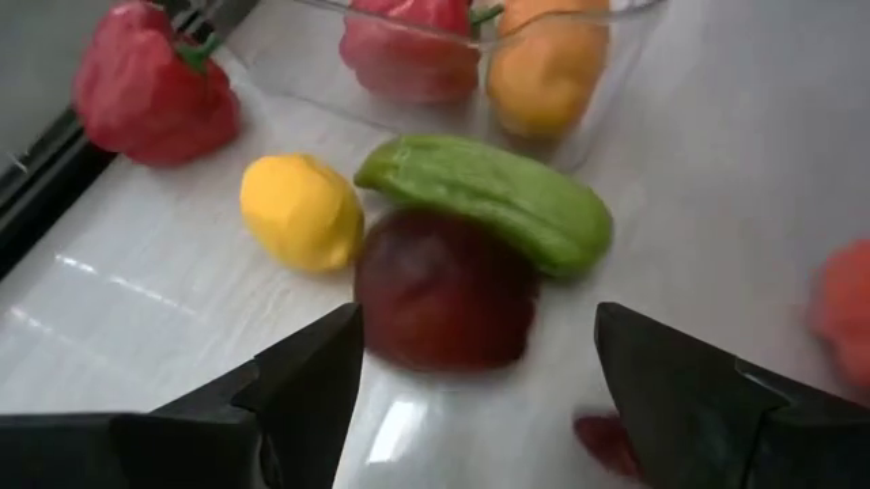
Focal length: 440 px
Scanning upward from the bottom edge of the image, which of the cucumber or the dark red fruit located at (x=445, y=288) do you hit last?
the cucumber

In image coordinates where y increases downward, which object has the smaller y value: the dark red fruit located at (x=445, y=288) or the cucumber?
the cucumber

